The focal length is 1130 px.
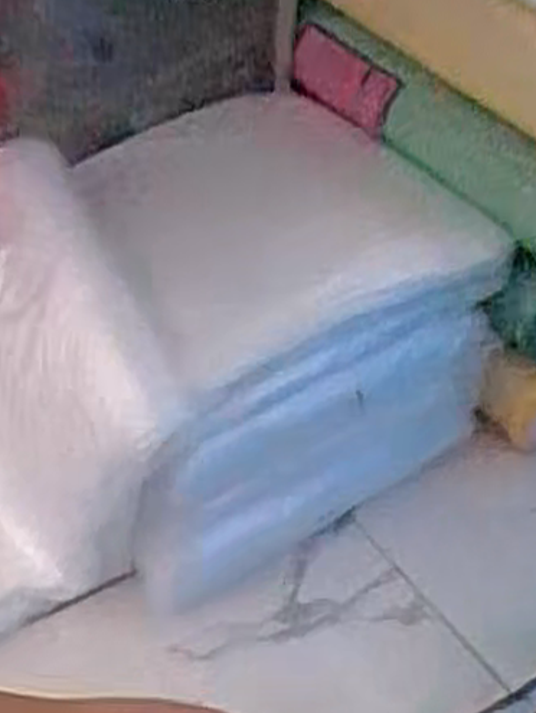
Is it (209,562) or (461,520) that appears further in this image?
(461,520)

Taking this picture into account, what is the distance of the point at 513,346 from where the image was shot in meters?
0.730

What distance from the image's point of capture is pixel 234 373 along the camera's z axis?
630 millimetres

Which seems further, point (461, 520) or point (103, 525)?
point (461, 520)

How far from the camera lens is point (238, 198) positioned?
737 millimetres

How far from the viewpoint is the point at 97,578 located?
649mm

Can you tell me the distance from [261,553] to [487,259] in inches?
8.87

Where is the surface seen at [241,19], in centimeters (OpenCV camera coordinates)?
(-1.8, -23.7, 82.0)

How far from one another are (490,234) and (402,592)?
223mm

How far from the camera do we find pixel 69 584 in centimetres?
65.3

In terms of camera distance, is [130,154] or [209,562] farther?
[130,154]

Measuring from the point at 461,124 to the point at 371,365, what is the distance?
7.02 inches

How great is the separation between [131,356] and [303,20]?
31.6 cm

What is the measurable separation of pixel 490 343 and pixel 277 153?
188 millimetres

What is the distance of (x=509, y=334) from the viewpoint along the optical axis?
72.4 centimetres

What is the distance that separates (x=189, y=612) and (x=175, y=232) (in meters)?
0.234

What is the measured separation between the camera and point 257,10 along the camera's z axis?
2.680 ft

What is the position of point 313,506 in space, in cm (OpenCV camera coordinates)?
(2.9, 9.5, 70.7)

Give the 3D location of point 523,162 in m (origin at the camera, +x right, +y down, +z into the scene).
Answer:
(0.156, -0.118, 0.694)

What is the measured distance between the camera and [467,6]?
70.8 centimetres

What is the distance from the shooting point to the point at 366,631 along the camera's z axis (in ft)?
2.158
